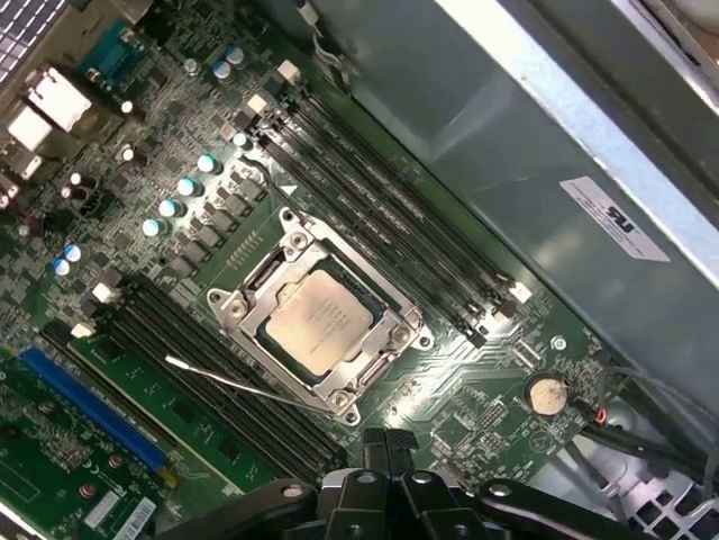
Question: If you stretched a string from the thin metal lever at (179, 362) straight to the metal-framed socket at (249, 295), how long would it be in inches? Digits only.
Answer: 2.0

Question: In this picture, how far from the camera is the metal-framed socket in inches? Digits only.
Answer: 9.0

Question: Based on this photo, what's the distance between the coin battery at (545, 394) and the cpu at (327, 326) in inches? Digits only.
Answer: 4.7

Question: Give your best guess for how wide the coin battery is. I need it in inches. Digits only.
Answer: 0.9

